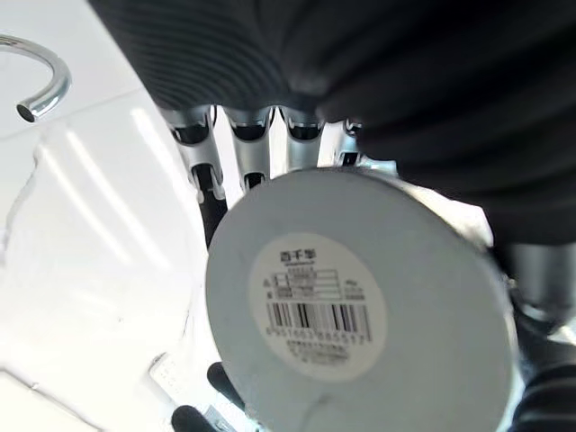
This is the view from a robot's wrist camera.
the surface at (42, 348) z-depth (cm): 47.3
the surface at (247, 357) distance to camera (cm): 11.7
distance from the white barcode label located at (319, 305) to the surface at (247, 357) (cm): 4.6
